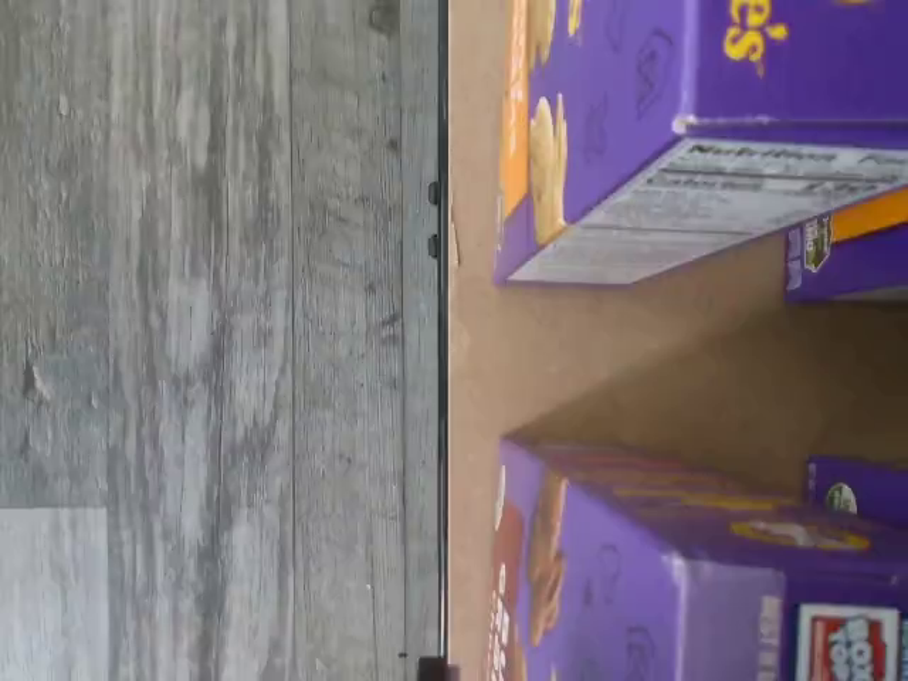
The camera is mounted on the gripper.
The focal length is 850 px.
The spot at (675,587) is 19.1 centimetres above the shelf.
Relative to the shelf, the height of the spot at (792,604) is 19.5 centimetres.
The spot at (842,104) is 20.1 centimetres above the shelf.
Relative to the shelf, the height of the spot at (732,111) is 20.1 centimetres.
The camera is 30.6 centimetres above the shelf.
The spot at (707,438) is 0.0 centimetres above the shelf.
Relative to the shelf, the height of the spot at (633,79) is 18.0 centimetres.
